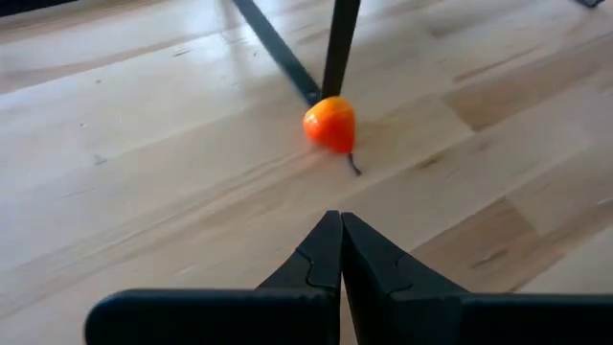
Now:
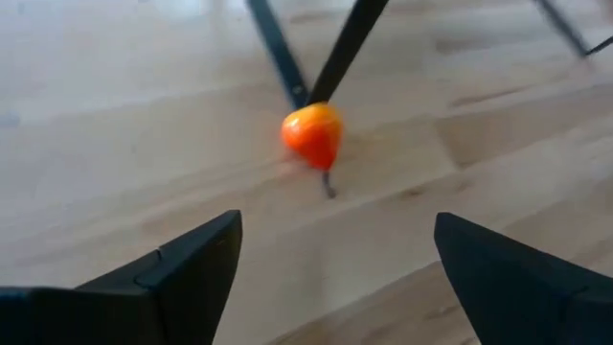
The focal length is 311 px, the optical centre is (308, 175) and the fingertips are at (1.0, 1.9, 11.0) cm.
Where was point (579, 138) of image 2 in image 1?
[601, 83]
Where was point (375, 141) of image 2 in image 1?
[390, 123]
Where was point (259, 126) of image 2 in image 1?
[283, 130]
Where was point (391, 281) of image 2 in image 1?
[428, 238]
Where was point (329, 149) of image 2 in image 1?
[348, 133]
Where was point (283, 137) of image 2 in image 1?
[305, 132]
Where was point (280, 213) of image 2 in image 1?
[314, 194]
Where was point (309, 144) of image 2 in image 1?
[328, 131]
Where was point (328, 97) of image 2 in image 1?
[337, 92]
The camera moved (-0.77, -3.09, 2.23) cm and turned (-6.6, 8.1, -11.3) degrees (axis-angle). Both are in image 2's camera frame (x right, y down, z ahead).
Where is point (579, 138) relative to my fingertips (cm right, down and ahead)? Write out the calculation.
Same point in image 1: (601, 83)
Lens distortion: small
Corrected for the turn = (601, 83) rotated by (6.6, -8.1, 11.3) degrees = (548, 107)
Shift in x = 548 - 579 = -31 px
Pixels from centre = 548 - 308 = 240 px
Depth = (focal length × move right - pixels from centre × move ahead) / shift = (311 × (-0.77) - 240 × 2.23) / (-31) = (-239.47 - 535.2) / (-31) = -774.67 / (-31) = 25.0 cm
Right of the camera ≈ 22.1 cm
Down from the camera ≈ -3.0 cm
Offset = (right, down, depth) - fingertips = (22.1, -3.0, 25.0) - (1.0, 1.9, 11.0) = (21.1, -4.9, 14.0) cm
Between the fingers? no
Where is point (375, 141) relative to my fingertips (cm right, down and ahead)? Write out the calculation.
Same point in image 1: (390, 123)
Lens distortion: small
Corrected for the turn = (390, 123) rotated by (6.6, -8.1, 11.3) degrees = (358, 100)
Shift in y = 100 - 141 = -41 px
Pixels from centre = 100 - 175 = -75 px
Depth = (focal length × move down - pixels from centre × move ahead) / shift = (311 × (-3.09) - (-75) × 2.23) / (-41) = (-960.99 - (-167.25)) / (-41) = -793.74 / (-41) = 19.4 cm
Right of the camera = (x - centre x) × depth / focal length = (375 - 308) × 19.4 / 311 = 4.2 cm
Down from the camera = (y - centre y) × depth / focal length = (141 - 175) × 19.4 / 311 = -2.1 cm
Offset = (right, down, depth) - fingertips = (4.2, -2.1, 19.4) - (1.0, 1.9, 11.0) = (3.2, -4.0, 8.4) cm
Between the fingers? no
